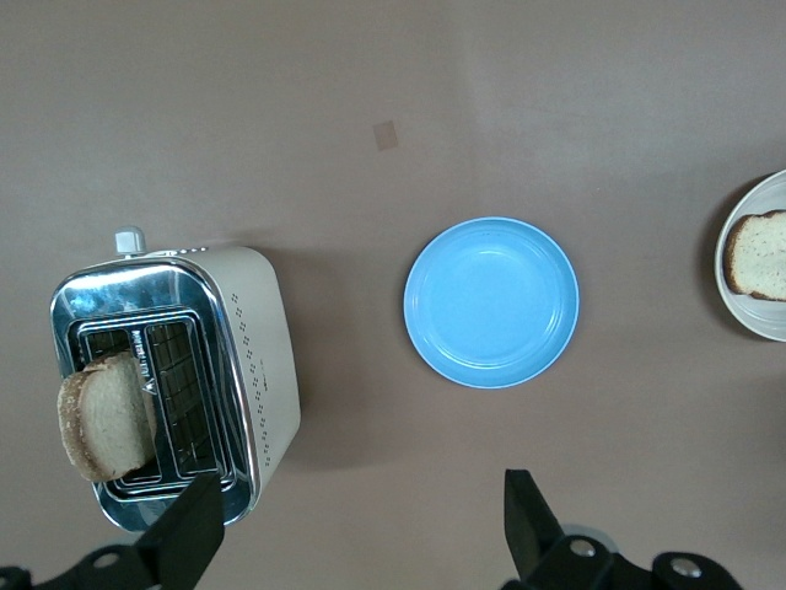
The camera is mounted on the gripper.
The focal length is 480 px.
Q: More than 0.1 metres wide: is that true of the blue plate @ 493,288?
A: Yes.
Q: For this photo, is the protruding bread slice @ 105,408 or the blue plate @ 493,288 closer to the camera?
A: protruding bread slice
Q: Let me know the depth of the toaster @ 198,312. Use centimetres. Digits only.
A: 39.0
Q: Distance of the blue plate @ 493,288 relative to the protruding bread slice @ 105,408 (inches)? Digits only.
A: 15.8
